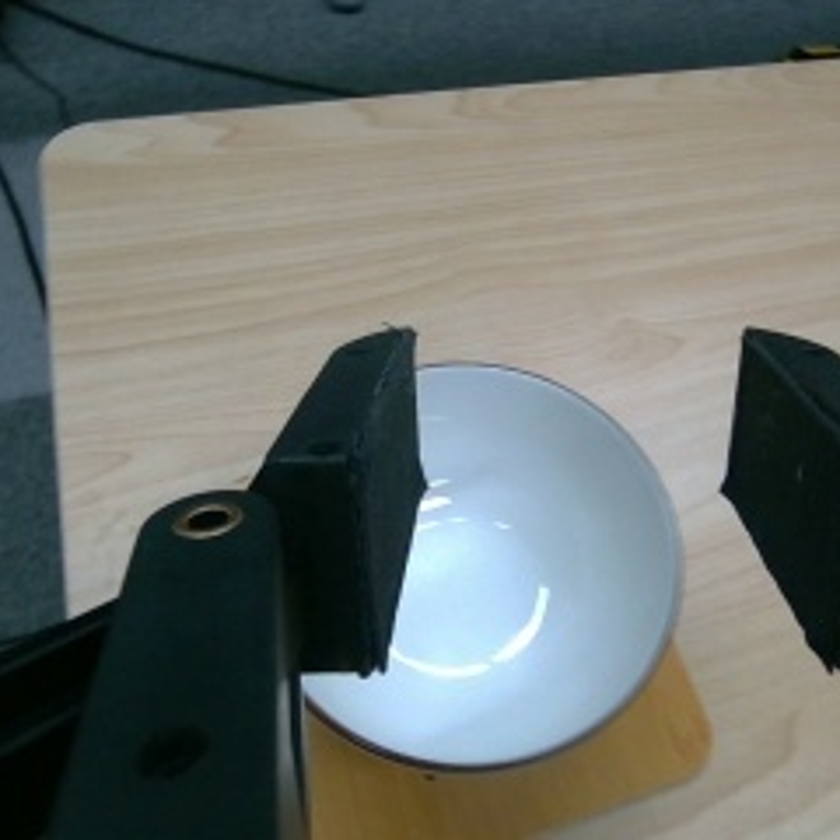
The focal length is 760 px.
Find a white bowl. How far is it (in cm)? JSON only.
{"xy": [544, 558], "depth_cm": 23.1}
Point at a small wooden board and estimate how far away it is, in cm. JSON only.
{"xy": [379, 796], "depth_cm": 23.1}
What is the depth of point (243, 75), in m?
1.335
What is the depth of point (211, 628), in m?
0.061
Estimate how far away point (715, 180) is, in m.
0.407
